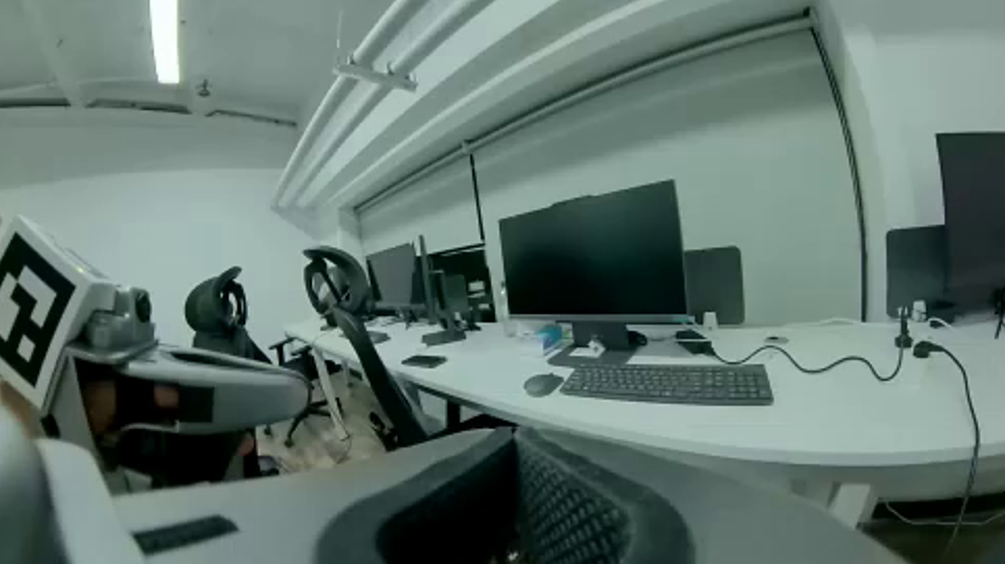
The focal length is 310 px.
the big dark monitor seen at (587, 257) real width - 0.318m
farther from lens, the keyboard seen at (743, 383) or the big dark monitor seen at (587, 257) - The big dark monitor
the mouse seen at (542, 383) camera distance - 0.698m
